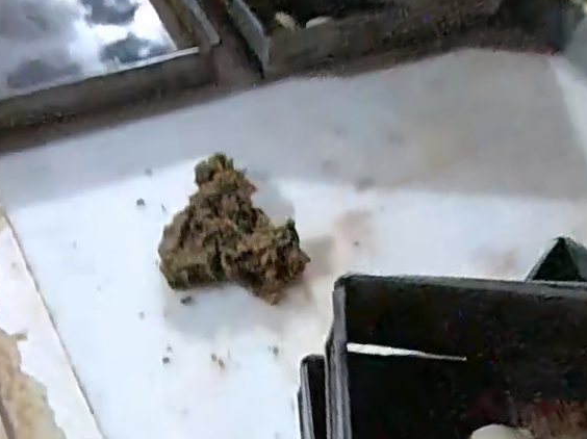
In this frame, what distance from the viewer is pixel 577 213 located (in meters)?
0.773

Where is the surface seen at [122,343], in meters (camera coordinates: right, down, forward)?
(-0.165, 0.120, 0.596)

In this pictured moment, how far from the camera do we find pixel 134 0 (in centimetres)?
91.0

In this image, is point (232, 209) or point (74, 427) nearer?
point (74, 427)

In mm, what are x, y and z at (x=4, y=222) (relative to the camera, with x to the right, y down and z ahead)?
(-300, 3, 635)

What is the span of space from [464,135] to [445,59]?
111mm

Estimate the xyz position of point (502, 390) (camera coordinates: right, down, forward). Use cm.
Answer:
(12.1, 10.0, 38.3)

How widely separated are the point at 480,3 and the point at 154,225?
1.733 ft

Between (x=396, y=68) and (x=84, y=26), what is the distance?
1.410 ft

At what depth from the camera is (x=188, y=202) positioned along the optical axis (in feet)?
2.163

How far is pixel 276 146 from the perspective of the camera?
0.804 m

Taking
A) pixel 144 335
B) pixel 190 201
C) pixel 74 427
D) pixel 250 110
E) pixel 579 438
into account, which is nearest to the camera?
pixel 579 438

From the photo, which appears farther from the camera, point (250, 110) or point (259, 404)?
point (250, 110)

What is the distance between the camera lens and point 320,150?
0.812m

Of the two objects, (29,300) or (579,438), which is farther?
(29,300)

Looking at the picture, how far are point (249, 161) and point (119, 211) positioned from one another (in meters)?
0.190

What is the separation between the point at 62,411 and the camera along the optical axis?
1.777 ft

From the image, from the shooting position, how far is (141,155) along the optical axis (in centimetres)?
77.5

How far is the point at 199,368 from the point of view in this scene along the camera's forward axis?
0.585 m

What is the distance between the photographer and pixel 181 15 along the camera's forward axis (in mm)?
1087

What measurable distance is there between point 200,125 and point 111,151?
113 mm

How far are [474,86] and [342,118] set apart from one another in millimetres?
165

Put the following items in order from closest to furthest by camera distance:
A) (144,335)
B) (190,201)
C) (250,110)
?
1. (144,335)
2. (190,201)
3. (250,110)
